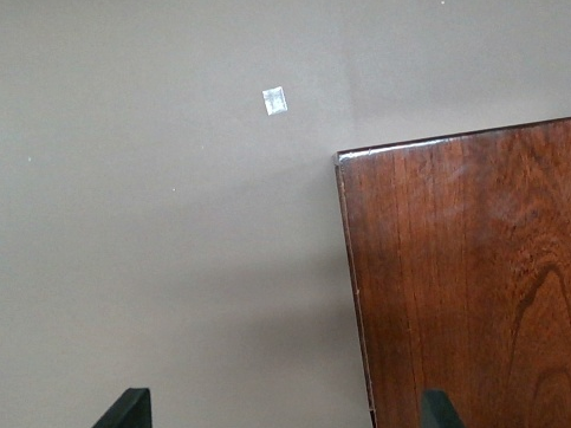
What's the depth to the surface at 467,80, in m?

0.540m.

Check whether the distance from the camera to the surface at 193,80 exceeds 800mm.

No.

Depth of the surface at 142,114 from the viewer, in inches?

22.5in.

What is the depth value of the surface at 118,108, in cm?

57.4cm.

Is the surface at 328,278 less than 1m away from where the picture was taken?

Yes.

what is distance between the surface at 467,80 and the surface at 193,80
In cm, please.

33.0cm.

